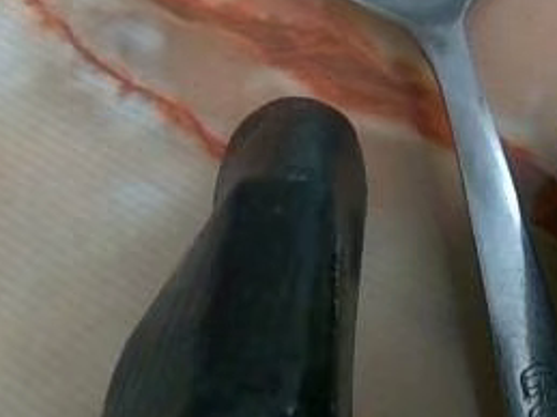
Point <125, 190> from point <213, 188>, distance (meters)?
0.011 meters.

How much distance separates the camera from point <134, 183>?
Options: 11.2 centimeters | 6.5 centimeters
11.2 centimeters

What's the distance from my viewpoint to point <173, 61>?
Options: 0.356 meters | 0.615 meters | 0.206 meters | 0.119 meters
0.119 meters

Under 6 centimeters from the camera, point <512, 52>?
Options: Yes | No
No

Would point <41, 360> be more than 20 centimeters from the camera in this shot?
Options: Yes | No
No

